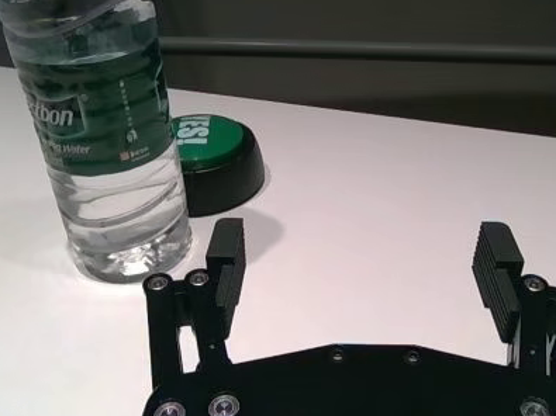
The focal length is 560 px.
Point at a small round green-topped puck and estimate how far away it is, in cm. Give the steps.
Pixel: (223, 165)
Edges: (211, 116), (230, 208)
Size in pixels = √((230 - 211)² + (208 - 116)²) = 94 px
True size ≈ 6.1 cm
Distance from the camera = focal length · true size / size in pixels = 560 · 6.1 / 94 = 36.3 cm
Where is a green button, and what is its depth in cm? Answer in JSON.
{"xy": [210, 139], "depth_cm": 33.9}
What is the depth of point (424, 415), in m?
0.100
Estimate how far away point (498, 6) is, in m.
0.802
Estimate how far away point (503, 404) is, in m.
0.102
